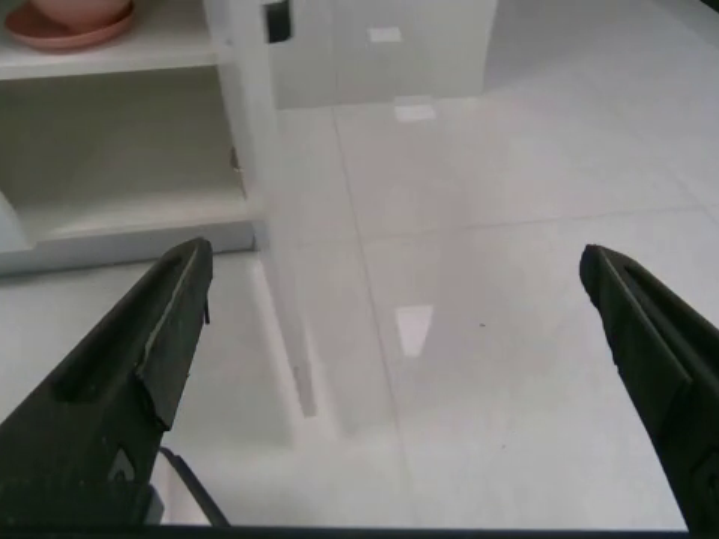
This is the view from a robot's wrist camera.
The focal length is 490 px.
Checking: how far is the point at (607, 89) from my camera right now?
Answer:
138.8cm
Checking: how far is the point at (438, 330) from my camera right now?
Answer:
86.2cm
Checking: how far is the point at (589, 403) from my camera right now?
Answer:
77.3cm
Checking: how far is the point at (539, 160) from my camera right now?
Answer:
117.0cm
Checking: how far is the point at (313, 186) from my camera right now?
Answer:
110.9cm
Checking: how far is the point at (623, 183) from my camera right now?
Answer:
112.7cm
